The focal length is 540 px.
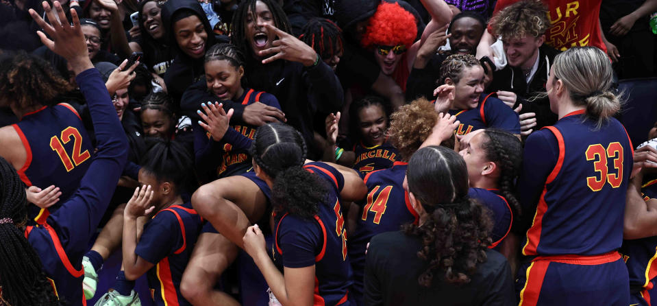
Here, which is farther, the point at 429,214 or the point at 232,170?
the point at 232,170

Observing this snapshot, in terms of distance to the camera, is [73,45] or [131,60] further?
[131,60]

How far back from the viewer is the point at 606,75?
2.99 metres

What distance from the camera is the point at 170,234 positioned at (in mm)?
3406

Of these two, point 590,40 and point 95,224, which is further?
point 590,40

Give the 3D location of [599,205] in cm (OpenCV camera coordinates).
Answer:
(147, 28, 294)

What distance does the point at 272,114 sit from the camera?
12.6ft

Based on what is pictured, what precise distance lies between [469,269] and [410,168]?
0.50 metres

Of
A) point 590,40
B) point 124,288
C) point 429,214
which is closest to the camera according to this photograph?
point 429,214

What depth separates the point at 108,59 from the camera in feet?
16.1

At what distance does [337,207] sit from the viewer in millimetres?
3029

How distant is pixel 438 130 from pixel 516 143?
0.48 metres

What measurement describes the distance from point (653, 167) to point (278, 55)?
2.49 meters

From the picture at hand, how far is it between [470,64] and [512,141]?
1.08m

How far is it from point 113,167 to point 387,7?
2.96m

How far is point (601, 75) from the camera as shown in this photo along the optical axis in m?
2.97

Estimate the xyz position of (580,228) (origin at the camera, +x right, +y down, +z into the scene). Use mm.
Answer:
(1355, 403, 2926)

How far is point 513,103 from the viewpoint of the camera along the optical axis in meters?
3.91

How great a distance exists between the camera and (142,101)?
4719 millimetres

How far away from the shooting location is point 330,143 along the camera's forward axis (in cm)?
428

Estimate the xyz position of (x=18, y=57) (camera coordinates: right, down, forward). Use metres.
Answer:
(-1.78, -0.55, 3.12)

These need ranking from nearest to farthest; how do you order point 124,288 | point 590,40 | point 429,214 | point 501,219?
point 429,214
point 501,219
point 124,288
point 590,40

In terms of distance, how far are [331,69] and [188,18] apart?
1.35m
